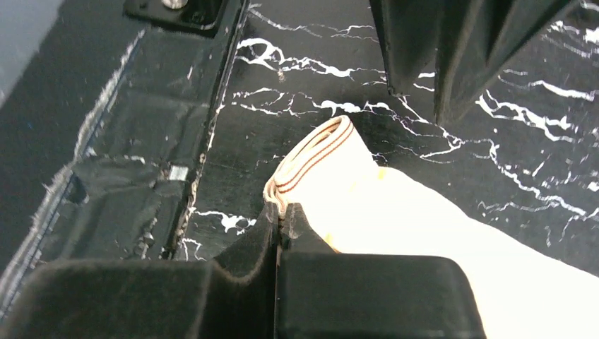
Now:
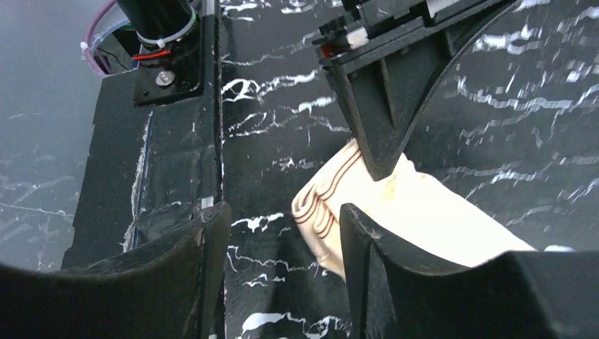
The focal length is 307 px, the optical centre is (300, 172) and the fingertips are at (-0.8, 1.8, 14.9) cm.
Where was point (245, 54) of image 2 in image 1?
[279, 13]
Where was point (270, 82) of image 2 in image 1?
[298, 60]
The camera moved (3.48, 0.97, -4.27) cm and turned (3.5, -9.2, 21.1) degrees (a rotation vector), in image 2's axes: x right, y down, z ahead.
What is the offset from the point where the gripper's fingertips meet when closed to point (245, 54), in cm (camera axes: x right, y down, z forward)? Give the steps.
In image 1: (279, 13)
Lens distortion: small
Corrected for the turn = (279, 13) rotated by (-3.5, 9.2, -21.1) degrees = (277, 46)
Parallax in x = 277 - 245 = 32 px
Pixels from centre = 277 - 300 = -23 px
Depth = (focal length · move right - pixels from centre · move ahead) / parallax = (307 · 3.48 - (-23) · (-4.27)) / 32 = (1068.36 - 98.21) / 32 = 970.15 / 32 = 30.3 cm
Right of the camera = (x - centre x) · depth / focal length = (245 - 300) · 30.3 / 307 = -5.4 cm
Down from the camera = (y - centre y) · depth / focal length = (54 - 172) · 30.3 / 307 = -11.6 cm
From the fingertips = (right, down, depth) - fingertips = (-5.4, -11.6, 30.3) - (-0.8, 1.8, 14.9) = (-4.6, -13.4, 15.4) cm
Is that point where the fingertips would close? no
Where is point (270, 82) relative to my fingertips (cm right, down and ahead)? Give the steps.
In image 1: (298, 60)
Lens distortion: small
Corrected for the turn = (298, 60) rotated by (-3.5, 9.2, -21.1) degrees = (310, 79)
Parallax in x = 310 - 270 = 40 px
Pixels from centre = 310 - 300 = 10 px
Depth = (focal length · move right - pixels from centre · move ahead) / parallax = (307 · 3.48 - 10 · (-4.27)) / 40 = (1068.36 - (-42.7)) / 40 = 1111.06 / 40 = 27.8 cm
Right of the camera = (x - centre x) · depth / focal length = (270 - 300) · 27.8 / 307 = -2.7 cm
Down from the camera = (y - centre y) · depth / focal length = (82 - 172) · 27.8 / 307 = -8.1 cm
From the fingertips = (right, down, depth) - fingertips = (-2.7, -8.1, 27.8) - (-0.8, 1.8, 14.9) = (-1.9, -9.9, 12.9) cm
Is that point where the fingertips would close? no
